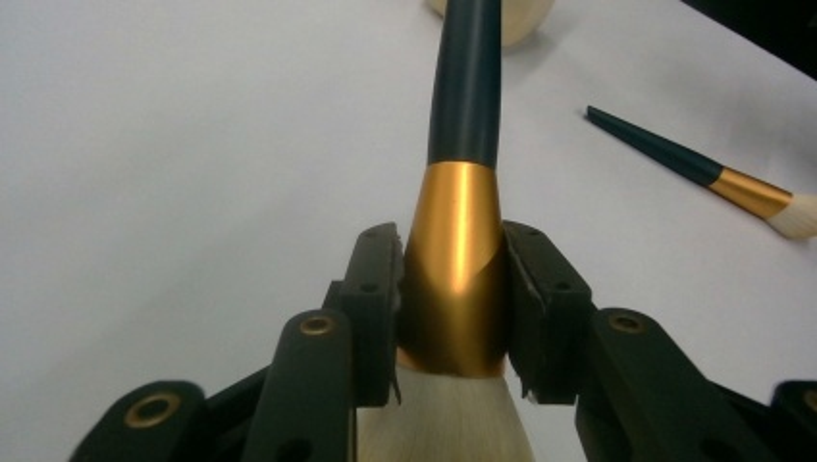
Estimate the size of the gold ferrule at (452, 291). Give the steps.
Actual span ≈ 4.1 cm
Endpoints: (452, 162), (452, 374)
Span in pixels = 374 - 162 = 212 px
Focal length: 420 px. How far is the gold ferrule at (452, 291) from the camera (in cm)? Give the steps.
Distance = focal length * actual span / span in pixels = 420 * 4.1 / 212 = 8.1 cm
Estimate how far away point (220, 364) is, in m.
0.156
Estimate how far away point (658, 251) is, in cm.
24.8
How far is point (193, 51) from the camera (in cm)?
23.5
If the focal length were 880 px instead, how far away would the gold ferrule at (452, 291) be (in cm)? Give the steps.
Distance = focal length * actual span / span in pixels = 880 * 4.1 / 212 = 17.0 cm
